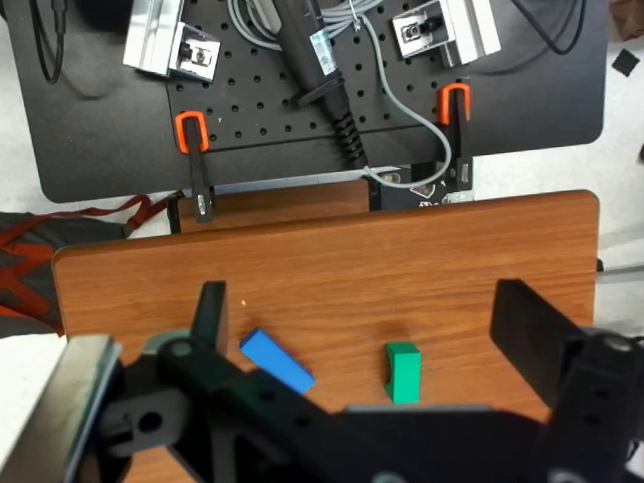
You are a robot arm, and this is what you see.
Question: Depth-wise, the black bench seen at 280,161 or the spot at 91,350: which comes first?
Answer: the spot at 91,350

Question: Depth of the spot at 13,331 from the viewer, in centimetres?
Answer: 101.3 cm

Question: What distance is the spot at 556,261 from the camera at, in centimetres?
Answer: 58.9 cm

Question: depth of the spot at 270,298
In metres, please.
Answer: 0.542 m

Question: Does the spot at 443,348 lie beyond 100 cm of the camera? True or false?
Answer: false

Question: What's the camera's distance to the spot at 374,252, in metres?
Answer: 0.551 m

